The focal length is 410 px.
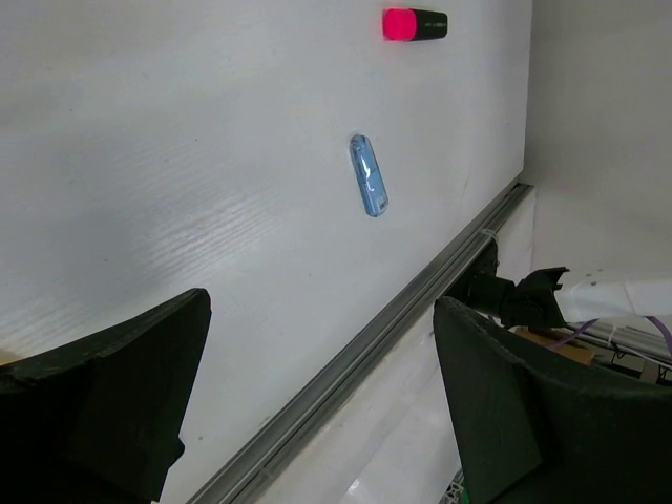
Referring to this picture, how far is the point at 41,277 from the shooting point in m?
0.22

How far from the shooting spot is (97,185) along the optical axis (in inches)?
8.96

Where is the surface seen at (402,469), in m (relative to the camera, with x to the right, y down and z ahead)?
(0.106, 0.341, 0.653)

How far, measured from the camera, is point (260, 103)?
296 mm

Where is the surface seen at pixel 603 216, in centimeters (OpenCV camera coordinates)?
(49.5, -7.2, 75.7)

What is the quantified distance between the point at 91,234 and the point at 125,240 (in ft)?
0.06

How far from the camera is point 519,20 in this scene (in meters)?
0.59

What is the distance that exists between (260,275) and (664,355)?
0.85 metres

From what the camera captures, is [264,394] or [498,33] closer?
[264,394]

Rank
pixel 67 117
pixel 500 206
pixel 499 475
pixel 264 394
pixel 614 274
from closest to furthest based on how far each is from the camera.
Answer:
pixel 499 475, pixel 67 117, pixel 264 394, pixel 614 274, pixel 500 206

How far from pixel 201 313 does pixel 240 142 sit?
0.591 ft

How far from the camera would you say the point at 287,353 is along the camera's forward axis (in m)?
0.38

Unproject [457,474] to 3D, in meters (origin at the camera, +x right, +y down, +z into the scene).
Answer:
(0.262, 0.471, 0.883)

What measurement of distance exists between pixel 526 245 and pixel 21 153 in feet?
2.79

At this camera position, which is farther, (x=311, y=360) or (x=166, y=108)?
(x=311, y=360)

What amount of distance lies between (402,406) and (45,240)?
1.657 ft

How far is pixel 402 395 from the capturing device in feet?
1.91

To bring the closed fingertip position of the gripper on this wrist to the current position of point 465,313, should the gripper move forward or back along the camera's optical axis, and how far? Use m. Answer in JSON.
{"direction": "back", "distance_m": 0.030}

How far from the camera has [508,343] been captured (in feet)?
0.31

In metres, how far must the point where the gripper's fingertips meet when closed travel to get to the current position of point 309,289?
0.23

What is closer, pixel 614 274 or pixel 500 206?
pixel 614 274

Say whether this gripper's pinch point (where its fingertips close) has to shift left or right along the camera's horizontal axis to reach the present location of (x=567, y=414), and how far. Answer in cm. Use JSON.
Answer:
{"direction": "right", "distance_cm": 4.2}

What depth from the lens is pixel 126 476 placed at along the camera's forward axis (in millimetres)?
94

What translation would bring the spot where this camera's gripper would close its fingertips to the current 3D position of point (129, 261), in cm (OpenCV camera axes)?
(-12.0, -1.3, 10.1)

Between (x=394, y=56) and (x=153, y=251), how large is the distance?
0.956 ft

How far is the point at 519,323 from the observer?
589 mm

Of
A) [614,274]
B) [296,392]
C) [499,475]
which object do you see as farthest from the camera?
[614,274]
